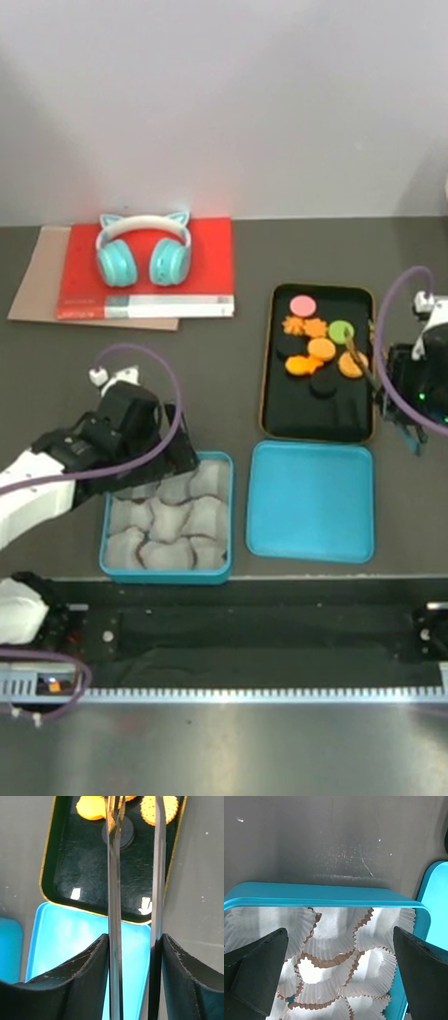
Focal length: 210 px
I need to line up with the orange cookie seen at [91, 806]. How far sideways?
=> Left: 6.3 cm.
What is the forward (approach-axis) distance from the jaw tips to the orange cookie seen at [91, 806]?
=> 21.0 cm.
